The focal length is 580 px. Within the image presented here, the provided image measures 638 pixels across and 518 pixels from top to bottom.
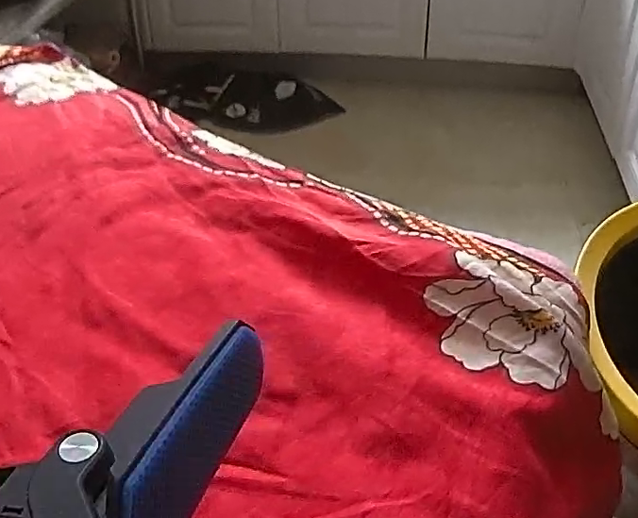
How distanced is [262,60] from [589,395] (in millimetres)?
1515

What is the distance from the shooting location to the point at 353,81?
1617 millimetres

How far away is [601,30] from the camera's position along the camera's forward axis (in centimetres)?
118.6

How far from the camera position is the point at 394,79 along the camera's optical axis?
1.58 meters

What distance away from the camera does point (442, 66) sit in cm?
151.9

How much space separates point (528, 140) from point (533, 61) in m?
0.27

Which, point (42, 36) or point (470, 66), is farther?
point (470, 66)

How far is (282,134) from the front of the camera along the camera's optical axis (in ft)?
4.78

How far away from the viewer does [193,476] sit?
91 millimetres

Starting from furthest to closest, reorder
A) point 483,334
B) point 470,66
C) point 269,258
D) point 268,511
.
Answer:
1. point 470,66
2. point 269,258
3. point 483,334
4. point 268,511

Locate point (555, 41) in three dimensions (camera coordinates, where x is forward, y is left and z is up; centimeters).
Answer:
(139.0, -62.2, 58.7)

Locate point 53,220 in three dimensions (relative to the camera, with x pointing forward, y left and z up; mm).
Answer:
(352, 176, 18)

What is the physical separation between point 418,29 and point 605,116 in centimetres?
56.5

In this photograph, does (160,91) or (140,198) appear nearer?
(140,198)

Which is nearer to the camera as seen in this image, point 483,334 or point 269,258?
point 483,334

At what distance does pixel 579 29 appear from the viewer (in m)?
1.35

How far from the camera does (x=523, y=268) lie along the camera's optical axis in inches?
12.26

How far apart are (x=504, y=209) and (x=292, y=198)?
93.3 cm

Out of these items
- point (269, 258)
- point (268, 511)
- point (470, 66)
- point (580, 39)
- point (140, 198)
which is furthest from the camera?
point (470, 66)

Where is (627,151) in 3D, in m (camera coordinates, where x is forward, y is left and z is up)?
(1.043, -0.619, 0.212)

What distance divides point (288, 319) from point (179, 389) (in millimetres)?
197

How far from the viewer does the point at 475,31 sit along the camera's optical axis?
4.684 feet

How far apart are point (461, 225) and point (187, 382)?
3.725 feet
